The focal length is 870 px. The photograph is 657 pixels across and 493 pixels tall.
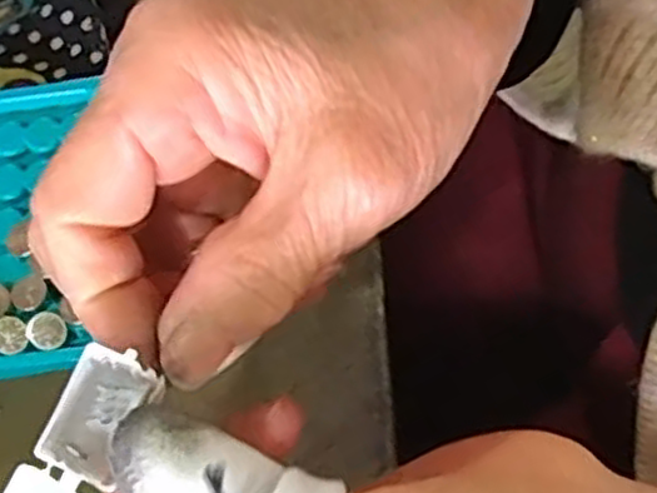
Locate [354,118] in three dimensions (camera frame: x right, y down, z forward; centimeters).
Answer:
(0.5, -2.5, 17.5)

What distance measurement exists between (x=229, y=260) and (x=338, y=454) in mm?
102

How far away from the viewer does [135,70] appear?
0.171 metres

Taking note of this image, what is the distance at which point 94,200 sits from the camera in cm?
17.7

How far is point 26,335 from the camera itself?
0.257 metres

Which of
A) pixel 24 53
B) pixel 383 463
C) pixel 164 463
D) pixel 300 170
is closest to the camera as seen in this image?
pixel 164 463

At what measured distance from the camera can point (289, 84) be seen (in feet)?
0.572

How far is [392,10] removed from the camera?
0.185m

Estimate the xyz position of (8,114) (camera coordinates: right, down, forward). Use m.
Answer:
(-0.106, -0.044, 0.292)

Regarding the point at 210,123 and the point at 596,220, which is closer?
the point at 210,123

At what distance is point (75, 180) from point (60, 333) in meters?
0.098

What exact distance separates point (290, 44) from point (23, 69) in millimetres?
164

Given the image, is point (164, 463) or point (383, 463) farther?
point (383, 463)

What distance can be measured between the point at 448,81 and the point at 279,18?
0.037m

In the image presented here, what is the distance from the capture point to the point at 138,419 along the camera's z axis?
16.5cm

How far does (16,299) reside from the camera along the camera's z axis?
10.33 inches

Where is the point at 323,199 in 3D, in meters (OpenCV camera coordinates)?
(-0.001, -0.009, 0.174)

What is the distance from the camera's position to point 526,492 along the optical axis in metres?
0.162

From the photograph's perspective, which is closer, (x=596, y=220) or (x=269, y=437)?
(x=269, y=437)

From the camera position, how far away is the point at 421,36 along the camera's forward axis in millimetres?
182

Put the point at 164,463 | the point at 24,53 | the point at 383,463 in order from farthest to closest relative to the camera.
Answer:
the point at 24,53
the point at 383,463
the point at 164,463

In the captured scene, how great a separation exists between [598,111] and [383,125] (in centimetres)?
8.7

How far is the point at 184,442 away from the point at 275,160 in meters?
0.059
